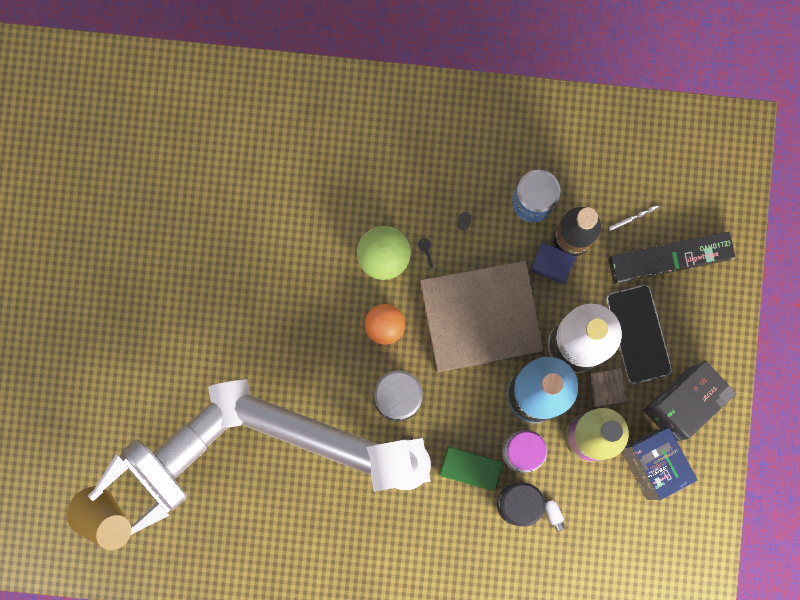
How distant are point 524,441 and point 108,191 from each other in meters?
0.77

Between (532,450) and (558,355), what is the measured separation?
0.492 feet

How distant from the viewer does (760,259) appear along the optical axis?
121.38 inches

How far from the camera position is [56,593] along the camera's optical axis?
3017 millimetres

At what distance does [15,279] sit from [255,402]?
18.41 inches

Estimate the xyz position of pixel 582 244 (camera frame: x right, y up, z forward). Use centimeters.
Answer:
(27.6, 8.4, 293.8)

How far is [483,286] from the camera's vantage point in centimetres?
303.9

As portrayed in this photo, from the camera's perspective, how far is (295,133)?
3093 millimetres

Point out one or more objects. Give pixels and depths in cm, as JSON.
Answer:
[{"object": "box", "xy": [658, 464], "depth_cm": 289.6}, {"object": "jar", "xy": [524, 451], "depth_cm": 295.3}]

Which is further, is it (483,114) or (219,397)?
(483,114)

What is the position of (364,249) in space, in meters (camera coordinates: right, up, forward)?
(-0.055, 0.078, 3.008)

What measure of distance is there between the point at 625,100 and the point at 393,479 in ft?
2.50

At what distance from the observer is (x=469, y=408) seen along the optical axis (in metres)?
3.05

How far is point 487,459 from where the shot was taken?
3010 mm

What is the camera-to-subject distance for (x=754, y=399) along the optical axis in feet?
12.89

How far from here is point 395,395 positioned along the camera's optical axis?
2.94 metres
